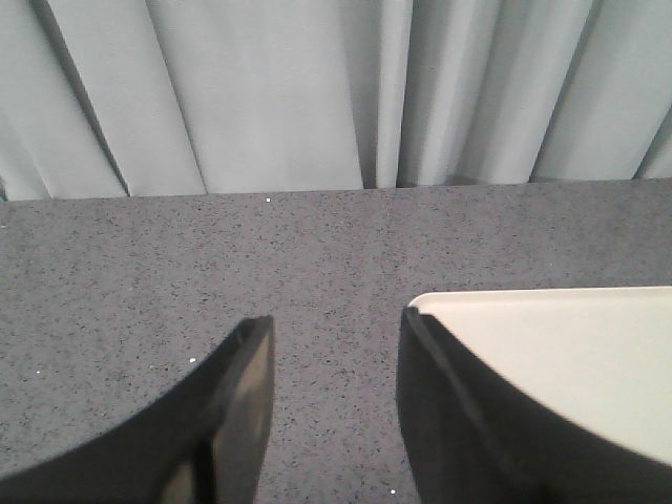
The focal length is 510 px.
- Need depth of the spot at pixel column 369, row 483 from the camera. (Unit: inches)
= 15.6
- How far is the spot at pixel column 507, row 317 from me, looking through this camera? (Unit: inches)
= 19.8
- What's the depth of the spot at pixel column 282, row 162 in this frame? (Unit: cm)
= 60.7
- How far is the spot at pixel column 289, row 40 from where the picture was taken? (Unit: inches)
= 19.8
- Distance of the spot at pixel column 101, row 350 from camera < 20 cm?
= no
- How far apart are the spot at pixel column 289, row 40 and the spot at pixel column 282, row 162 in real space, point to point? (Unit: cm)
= 14.9
